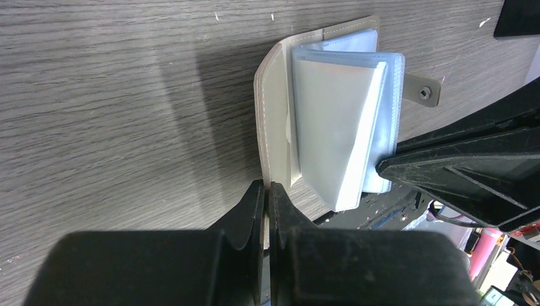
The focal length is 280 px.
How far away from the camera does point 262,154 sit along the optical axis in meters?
0.13

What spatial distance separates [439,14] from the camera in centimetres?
25.8

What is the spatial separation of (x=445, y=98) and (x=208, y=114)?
309 millimetres

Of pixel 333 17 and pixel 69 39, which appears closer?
pixel 69 39

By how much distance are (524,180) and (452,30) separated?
200mm

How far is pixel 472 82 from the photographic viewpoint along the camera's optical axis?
368mm

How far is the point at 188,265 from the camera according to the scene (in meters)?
0.03

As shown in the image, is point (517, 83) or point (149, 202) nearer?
point (149, 202)

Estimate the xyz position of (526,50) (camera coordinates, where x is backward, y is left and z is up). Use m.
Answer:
(-0.457, -0.431, 0.174)

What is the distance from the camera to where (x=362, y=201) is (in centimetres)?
29.9

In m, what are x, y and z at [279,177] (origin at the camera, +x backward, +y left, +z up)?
(-0.150, -0.005, -0.013)

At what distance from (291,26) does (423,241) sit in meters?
0.16

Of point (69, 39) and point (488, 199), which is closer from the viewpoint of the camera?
point (69, 39)

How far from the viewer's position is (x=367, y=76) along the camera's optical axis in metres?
0.14

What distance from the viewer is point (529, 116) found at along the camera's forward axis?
143 millimetres

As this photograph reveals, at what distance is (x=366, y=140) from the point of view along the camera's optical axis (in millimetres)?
154

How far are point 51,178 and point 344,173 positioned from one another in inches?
5.76

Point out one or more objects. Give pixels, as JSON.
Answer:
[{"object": "clear plastic sleeves", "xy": [356, 160]}]
